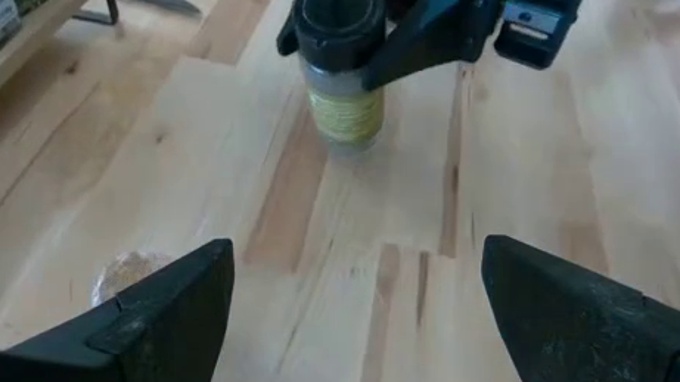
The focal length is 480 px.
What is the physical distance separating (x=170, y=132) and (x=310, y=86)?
0.126 metres

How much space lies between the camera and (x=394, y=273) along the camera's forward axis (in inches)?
10.63

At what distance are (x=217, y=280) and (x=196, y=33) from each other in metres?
0.338

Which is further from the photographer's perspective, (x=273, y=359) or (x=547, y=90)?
(x=547, y=90)

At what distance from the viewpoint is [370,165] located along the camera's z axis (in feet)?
1.039

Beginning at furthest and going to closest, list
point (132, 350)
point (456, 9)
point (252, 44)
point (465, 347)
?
point (252, 44) > point (465, 347) > point (456, 9) > point (132, 350)

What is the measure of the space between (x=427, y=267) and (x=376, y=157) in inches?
3.32

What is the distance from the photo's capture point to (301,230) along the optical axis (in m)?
0.279

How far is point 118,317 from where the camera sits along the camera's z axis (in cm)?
6.6

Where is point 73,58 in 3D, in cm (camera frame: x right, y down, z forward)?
(-20.2, -10.0, 34.4)

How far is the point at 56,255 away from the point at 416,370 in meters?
0.197

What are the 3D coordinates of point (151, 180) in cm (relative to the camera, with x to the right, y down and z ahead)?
(-11.6, -0.6, 28.7)

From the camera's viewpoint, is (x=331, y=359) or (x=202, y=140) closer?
(x=331, y=359)

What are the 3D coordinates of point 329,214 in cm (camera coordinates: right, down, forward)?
(-0.7, 1.4, 28.9)

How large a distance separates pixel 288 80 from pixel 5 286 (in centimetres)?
22.6

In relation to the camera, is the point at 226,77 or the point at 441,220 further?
the point at 226,77

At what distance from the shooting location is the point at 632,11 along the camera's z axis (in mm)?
488

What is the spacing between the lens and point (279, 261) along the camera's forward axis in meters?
0.265

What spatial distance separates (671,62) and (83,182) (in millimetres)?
489

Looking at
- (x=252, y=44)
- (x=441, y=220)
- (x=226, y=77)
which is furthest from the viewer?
(x=252, y=44)

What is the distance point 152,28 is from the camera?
0.377m

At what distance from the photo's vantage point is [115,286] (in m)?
0.182

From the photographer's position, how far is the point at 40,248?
0.818 ft
